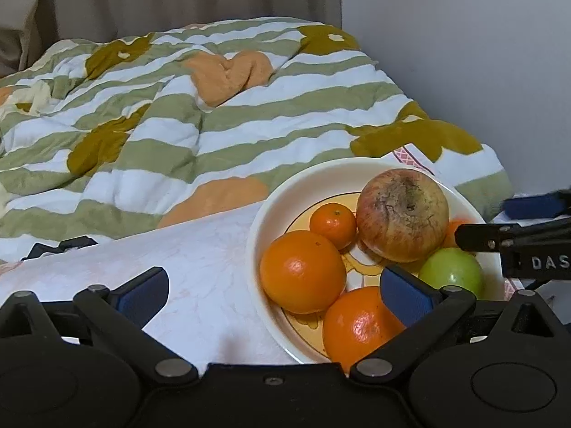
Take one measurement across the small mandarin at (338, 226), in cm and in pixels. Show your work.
Actual size: about 3.7 cm
Endpoints: (315, 210), (355, 237)
Size in pixels = sqrt((355 - 315)^2 + (237 - 210)^2) = 48 px
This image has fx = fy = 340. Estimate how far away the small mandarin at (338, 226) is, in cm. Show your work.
Distance = focal length * actual size / size in pixels = 340 * 3.7 / 48 = 26.2 cm
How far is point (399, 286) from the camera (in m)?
0.122
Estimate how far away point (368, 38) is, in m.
1.067
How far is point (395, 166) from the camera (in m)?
0.294
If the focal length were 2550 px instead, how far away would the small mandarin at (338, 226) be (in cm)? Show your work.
Distance = focal length * actual size / size in pixels = 2550 * 3.7 / 48 = 196.6 cm
